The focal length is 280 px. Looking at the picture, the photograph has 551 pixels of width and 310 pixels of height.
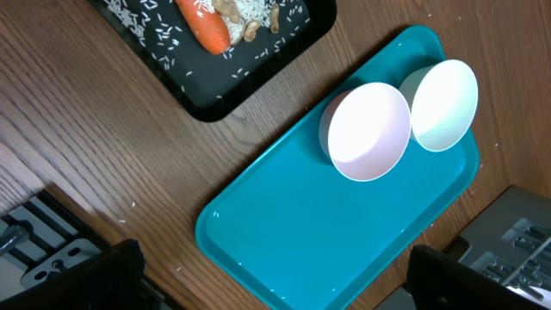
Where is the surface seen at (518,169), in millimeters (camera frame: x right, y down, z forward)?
(486, 27, 554)

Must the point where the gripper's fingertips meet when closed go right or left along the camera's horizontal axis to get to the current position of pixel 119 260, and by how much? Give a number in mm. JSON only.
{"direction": "left", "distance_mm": 45}

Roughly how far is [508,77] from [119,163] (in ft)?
1.98

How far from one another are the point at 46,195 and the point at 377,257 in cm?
46.0

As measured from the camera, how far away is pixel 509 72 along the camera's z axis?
1.530 feet

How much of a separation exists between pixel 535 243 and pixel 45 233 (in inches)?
27.21

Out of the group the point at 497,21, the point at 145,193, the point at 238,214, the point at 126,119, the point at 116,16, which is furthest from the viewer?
the point at 497,21

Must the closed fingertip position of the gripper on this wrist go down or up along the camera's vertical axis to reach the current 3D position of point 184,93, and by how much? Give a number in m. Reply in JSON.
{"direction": "up", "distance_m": 0.098}

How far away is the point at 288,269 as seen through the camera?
407 millimetres

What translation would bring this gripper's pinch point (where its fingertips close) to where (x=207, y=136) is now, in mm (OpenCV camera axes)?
(-75, -55, 218)

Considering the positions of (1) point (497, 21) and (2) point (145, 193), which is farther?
(1) point (497, 21)

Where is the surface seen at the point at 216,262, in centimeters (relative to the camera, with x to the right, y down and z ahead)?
(-7.3, 13.0, 34.1)

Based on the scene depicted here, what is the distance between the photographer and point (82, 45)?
250 mm

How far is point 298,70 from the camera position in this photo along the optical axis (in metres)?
0.33

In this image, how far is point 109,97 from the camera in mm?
269

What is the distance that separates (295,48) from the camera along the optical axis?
313 millimetres

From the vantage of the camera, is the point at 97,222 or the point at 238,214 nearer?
the point at 97,222

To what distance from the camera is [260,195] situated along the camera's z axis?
1.168 feet

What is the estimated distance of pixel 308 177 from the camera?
0.38m

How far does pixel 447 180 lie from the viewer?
47.9 cm

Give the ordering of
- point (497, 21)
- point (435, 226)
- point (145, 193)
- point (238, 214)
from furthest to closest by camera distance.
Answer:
point (435, 226)
point (497, 21)
point (238, 214)
point (145, 193)

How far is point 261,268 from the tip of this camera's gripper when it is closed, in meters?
0.32

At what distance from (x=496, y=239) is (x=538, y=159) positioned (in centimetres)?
21.5

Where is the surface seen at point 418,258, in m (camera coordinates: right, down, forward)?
(0.046, 0.033, 0.089)

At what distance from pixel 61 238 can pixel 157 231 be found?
0.09 metres

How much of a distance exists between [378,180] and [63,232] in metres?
0.39
